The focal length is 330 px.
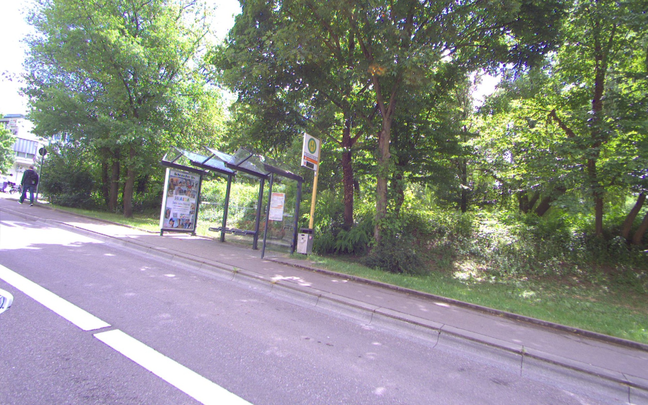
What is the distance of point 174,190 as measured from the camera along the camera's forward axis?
37.4 feet

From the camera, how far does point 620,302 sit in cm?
821

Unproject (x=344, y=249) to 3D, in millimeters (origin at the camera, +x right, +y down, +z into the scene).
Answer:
(696, 1308, 12004)

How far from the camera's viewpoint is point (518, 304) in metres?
6.72

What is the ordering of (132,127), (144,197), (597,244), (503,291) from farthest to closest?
(144,197) → (132,127) → (597,244) → (503,291)

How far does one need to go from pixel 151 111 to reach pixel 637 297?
62.0 ft

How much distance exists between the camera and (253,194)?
762 inches

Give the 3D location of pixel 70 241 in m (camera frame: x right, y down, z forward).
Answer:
(-6.49, 0.74, 8.46)

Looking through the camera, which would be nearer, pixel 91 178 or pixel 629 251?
pixel 629 251

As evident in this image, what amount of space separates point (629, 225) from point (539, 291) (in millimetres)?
4809

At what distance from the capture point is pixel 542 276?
984 centimetres

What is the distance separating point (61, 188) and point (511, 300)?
77.2 ft

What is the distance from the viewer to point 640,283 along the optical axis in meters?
9.07

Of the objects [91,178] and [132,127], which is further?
[91,178]

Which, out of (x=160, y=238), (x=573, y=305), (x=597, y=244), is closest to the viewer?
(x=573, y=305)

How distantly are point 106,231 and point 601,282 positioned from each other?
14.5m

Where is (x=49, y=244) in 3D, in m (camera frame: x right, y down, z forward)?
(-6.39, 0.72, 7.70)

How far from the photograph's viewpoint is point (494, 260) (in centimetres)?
1095

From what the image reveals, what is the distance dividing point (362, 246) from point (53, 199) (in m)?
17.8

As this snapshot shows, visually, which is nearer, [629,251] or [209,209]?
[629,251]

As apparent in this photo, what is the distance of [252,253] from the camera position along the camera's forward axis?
9866mm

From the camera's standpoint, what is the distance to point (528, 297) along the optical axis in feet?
26.9

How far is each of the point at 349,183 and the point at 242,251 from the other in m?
5.57
